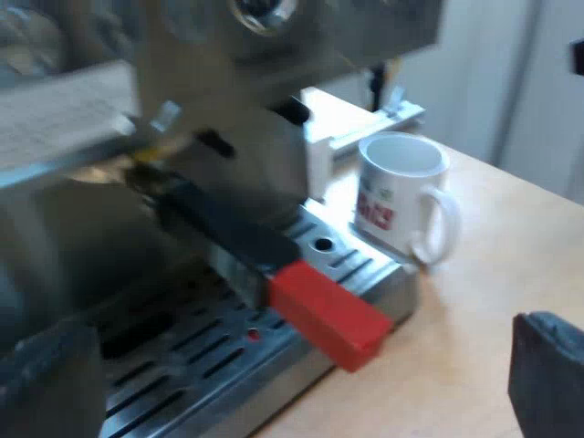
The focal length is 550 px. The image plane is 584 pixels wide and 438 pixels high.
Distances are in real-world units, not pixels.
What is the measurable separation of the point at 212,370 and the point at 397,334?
0.175m

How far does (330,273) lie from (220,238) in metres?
0.215

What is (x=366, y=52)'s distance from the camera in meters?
0.285

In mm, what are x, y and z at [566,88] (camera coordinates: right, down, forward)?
(604, -328, 1264)

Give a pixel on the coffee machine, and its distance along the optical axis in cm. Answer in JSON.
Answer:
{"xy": [365, 33], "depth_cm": 27.8}

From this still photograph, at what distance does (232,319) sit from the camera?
0.382m

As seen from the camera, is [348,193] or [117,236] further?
[348,193]

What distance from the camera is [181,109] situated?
218mm

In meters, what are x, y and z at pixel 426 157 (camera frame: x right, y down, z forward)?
(0.125, -0.074, 0.544)

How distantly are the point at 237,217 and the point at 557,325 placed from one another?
0.146m

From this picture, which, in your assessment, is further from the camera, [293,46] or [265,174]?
[265,174]

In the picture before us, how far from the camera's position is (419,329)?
0.465m

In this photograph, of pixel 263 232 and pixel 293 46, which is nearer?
pixel 263 232

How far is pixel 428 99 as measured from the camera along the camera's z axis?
4.900 ft

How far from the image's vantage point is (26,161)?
0.184 m

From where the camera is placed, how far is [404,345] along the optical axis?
1.474ft

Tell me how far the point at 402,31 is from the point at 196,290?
0.225 m

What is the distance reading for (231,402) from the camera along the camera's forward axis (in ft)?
1.097
